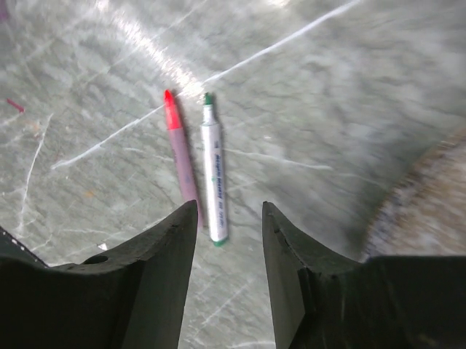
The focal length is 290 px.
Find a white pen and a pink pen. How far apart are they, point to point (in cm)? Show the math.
White pen: pixel (211, 131), depth ≈ 19.3 cm
Pink pen: pixel (177, 136), depth ≈ 19.4 cm
Difference across the image ≈ 2.4 cm
Depth difference = 19.4 − 19.3 = 0.1 cm
Distance = √(difference across the image² + depth difference²) = √(2.4² + 0.1²) = 2.4 cm
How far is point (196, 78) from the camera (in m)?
0.186
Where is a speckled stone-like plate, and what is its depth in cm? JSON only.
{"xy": [419, 221], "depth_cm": 17.4}
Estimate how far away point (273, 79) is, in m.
0.176
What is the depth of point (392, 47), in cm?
15.5
